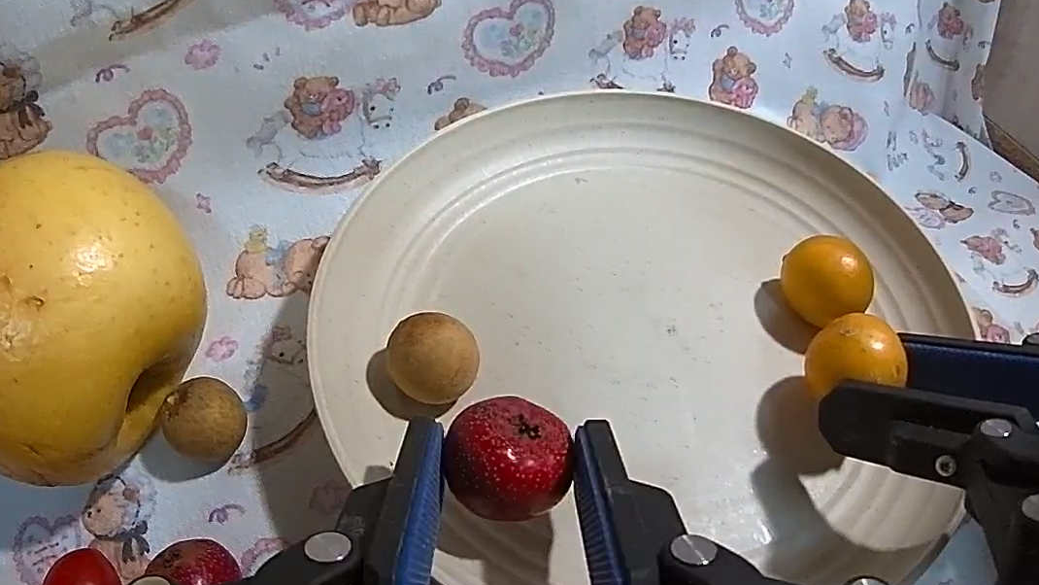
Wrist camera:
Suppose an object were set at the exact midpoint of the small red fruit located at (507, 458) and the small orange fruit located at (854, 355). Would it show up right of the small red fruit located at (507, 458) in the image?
yes

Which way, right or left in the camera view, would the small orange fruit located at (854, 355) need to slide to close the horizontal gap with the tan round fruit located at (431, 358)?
left

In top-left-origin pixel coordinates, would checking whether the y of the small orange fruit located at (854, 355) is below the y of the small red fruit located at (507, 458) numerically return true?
yes

